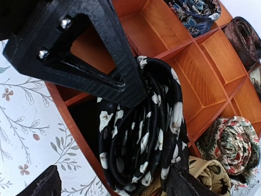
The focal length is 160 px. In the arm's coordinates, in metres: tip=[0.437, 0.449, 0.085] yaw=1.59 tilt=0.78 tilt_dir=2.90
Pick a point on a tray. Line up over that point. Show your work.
Tray: pixel (149, 21)
Spot straight below the gripper: (113, 172)
Gap right in the picture ≈ 0.073 m
Gap up in the picture ≈ 0.186 m
Picture right, in the arm's axes = (cos(yaw), sin(yaw)) = (cos(1.59), sin(1.59)) = (-0.019, 1.000)
Picture up, in the arm's axes = (-sin(yaw), cos(yaw)) = (-1.000, -0.019)
Move = gap right · picture right + gap up · picture up = 0.073 · (-0.019, 1.000) + 0.186 · (-1.000, -0.019) = (-0.187, 0.069) m
Goal = tip + move = (0.437, 0.449) + (-0.187, 0.069) = (0.250, 0.518) m
Distance to move = √((-0.187)² + 0.069²) = 0.199 m
Lined up already (within 0.02 m)? 0.199 ≥ 0.02, so no
